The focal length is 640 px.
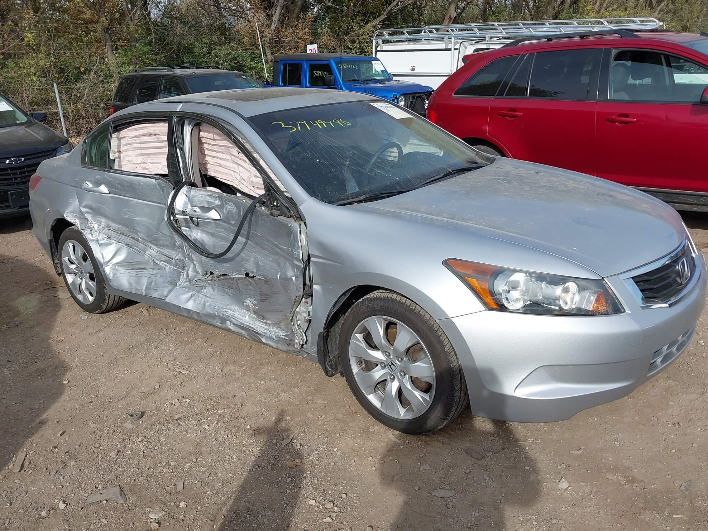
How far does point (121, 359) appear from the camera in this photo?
433cm

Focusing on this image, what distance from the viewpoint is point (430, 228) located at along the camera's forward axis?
3.00 meters

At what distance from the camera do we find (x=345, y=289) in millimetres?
3189

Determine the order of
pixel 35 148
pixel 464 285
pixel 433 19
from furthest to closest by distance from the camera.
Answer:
pixel 433 19 > pixel 35 148 > pixel 464 285

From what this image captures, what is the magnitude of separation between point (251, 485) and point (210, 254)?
1414 mm

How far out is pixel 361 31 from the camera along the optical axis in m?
22.9

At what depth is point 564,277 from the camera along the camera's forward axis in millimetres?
2710

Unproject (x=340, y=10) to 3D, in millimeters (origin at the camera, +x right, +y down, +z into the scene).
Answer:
(-487, -9407, 23692)

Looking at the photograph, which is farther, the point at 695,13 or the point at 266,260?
the point at 695,13

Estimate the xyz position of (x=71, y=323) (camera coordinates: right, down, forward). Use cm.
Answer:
(-216, 45, 495)

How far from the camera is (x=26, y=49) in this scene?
15.1m

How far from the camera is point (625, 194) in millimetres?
3651

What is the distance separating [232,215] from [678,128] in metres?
3.98

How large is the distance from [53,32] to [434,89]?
9.85m

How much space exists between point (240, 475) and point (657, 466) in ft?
6.26

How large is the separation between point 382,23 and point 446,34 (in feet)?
37.1

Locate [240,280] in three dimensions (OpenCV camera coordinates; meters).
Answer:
(-0.65, 0.09, 3.74)

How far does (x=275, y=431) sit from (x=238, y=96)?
2120mm

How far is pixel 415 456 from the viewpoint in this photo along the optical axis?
3089 millimetres

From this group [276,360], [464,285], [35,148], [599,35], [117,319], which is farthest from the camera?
[35,148]

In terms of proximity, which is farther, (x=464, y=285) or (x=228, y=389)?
(x=228, y=389)

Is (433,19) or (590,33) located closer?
(590,33)

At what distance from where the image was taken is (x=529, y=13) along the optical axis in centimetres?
2909
